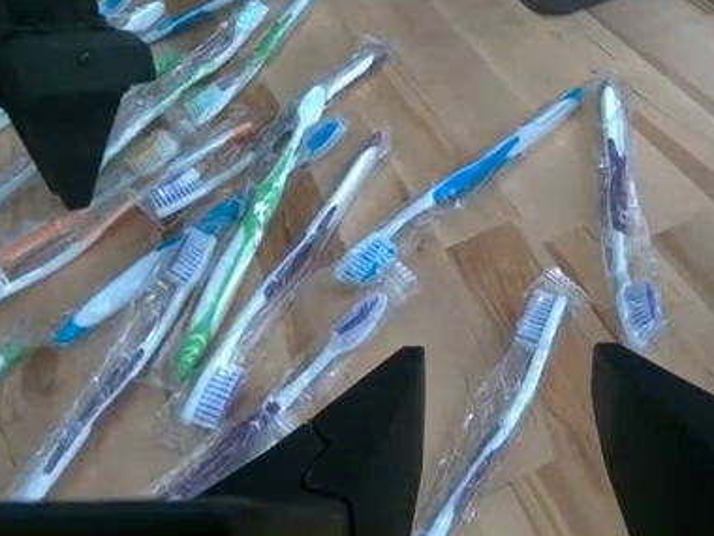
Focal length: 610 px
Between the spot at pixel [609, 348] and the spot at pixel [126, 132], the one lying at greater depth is the spot at pixel [126, 132].
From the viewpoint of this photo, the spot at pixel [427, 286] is 0.286 m away.
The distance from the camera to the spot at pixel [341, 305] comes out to 0.290 m.
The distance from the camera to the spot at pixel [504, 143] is 0.327 m.
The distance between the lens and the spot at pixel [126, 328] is 0.309 m.
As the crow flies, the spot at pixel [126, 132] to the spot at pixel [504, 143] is 0.240 m.
